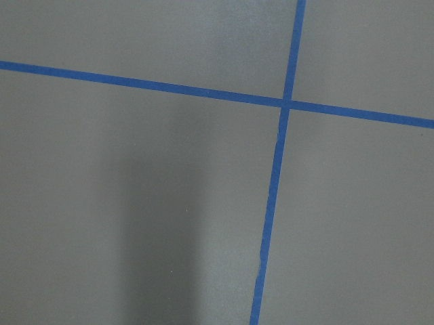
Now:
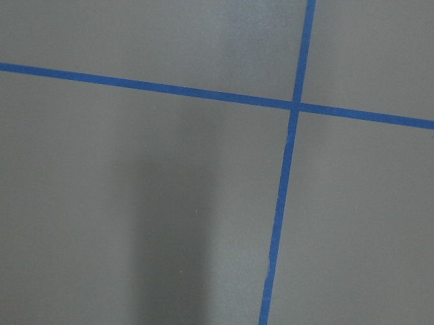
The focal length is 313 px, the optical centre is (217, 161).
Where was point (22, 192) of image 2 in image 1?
[9, 192]
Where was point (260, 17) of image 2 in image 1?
[251, 13]
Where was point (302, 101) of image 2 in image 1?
[292, 98]
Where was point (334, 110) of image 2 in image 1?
[325, 107]
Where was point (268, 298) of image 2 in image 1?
[259, 297]
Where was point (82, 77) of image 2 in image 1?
[69, 74]
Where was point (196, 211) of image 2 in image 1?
[187, 210]
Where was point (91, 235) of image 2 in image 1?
[80, 235]
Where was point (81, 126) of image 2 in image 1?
[69, 124]
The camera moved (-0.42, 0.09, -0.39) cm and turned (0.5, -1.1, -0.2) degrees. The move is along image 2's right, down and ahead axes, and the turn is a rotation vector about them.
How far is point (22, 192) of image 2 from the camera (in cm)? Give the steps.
In image 1: (9, 192)
Lens distortion: small
Corrected for the turn = (9, 192) rotated by (-0.5, 1.1, 0.2) degrees = (17, 194)
Parallax in x = 17 - 22 = -5 px, too small to triangulate
Depth ≈ 38.8 cm
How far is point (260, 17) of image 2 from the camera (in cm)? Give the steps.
In image 1: (251, 13)
Lens distortion: small
Corrected for the turn = (251, 13) rotated by (-0.5, 1.1, 0.2) degrees = (257, 16)
Parallax in x = 257 - 260 = -3 px, too small to triangulate
Depth ≈ 37.7 cm
